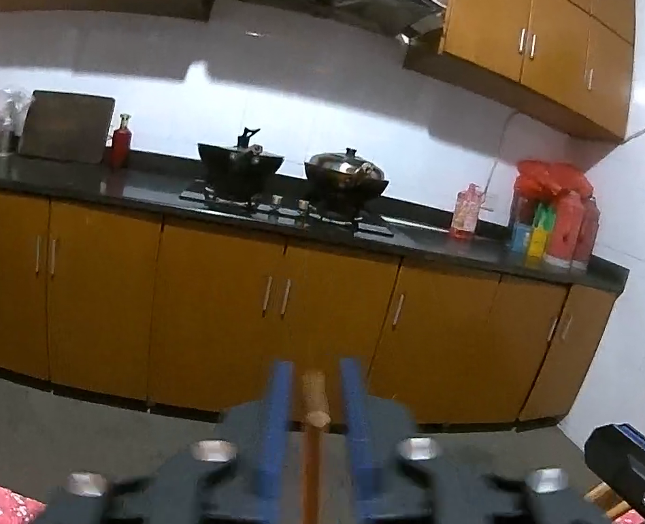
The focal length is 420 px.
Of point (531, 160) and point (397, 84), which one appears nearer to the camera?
point (397, 84)

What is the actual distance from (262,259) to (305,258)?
0.133 meters

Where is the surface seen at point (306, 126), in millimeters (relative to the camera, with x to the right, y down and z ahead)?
(-68, -584, 1745)

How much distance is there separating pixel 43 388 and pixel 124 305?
1.729 ft

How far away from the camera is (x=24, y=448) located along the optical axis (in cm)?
96.0

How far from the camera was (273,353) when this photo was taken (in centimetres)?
137.1

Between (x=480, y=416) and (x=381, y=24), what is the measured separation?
1739 mm

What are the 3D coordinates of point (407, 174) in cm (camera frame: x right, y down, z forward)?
(39.1, -40.3, 188.4)

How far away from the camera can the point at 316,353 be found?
1402mm

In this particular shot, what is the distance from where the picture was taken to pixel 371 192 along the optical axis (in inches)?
60.07

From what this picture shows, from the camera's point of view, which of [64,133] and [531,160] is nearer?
[64,133]

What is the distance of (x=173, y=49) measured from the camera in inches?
61.07

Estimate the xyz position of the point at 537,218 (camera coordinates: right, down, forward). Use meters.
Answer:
(1.093, -0.220, 1.929)

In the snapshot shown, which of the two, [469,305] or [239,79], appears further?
[239,79]

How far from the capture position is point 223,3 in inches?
60.50

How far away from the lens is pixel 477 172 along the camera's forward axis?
195.1 centimetres

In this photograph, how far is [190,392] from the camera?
1358 millimetres

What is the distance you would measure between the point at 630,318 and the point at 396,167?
1.321 m

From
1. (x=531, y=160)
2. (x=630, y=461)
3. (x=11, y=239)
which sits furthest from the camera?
(x=531, y=160)

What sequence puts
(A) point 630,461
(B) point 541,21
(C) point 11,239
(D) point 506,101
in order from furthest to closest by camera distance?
(D) point 506,101 > (B) point 541,21 > (C) point 11,239 > (A) point 630,461

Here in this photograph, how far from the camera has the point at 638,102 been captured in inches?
61.61

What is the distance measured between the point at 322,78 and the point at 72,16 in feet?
3.938

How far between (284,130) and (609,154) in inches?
65.51
